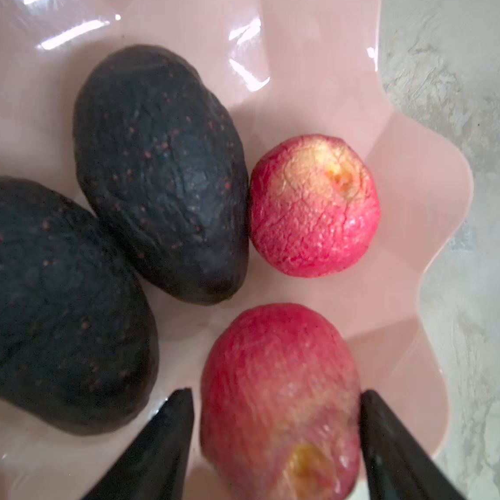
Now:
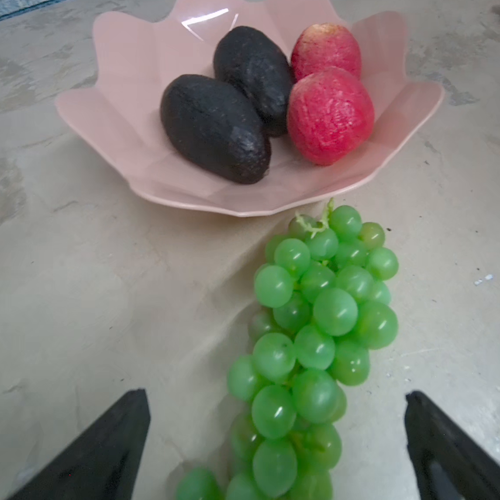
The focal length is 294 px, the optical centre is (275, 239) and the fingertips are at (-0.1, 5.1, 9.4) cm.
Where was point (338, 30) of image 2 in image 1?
[358, 182]
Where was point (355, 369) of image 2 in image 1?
out of view
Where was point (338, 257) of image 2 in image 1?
out of view
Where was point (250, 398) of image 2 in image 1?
out of view
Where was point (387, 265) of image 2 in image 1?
out of view
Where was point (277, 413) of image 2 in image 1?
out of view
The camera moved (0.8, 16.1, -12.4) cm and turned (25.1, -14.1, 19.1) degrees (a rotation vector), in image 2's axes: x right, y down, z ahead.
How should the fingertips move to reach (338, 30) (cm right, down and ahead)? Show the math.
In image 1: (358, 182)
Lens distortion: small
Corrected for the turn = (358, 182) rotated by (-25.1, 14.1, -19.1) degrees = (438, 272)
Shift in y = 272 - 30 = 242 px
Pixels from centre = 272 - 239 = 33 px
Depth = (focal length * move down - pixels from centre * move ahead) / shift = (294 * 16.1 - 33 * (-12.4)) / 242 = (4733.4 - (-409.2)) / 242 = 5142.6 / 242 = 21.3 cm
Right of the camera: about 4.6 cm
Down from the camera: about -14.2 cm
From the fingertips = (right, down, depth) - fingertips = (4.6, -14.2, 21.3) - (-0.1, 5.1, 9.4) = (4.7, -19.3, 11.9) cm
Between the fingers? no
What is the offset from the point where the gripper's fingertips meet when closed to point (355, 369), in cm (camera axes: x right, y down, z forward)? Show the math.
In image 1: out of view, so can't triangulate
Depth: about 12.6 cm
Right of the camera: about 3.5 cm
Down from the camera: about 5.2 cm
From the fingertips = (right, down, depth) - fingertips = (3.5, 5.2, 12.6) - (-0.1, 5.1, 9.4) = (3.6, 0.1, 3.2) cm
Between the fingers? no
